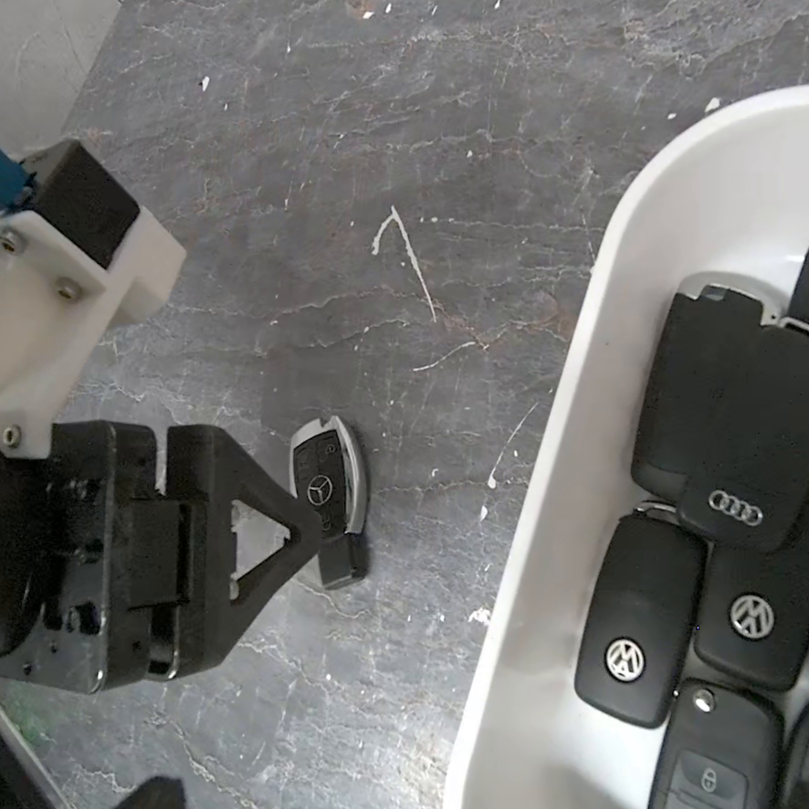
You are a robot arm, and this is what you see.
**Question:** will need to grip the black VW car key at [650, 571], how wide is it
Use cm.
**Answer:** 3.4 cm.

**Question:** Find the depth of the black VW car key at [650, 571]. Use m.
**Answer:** 0.207 m.

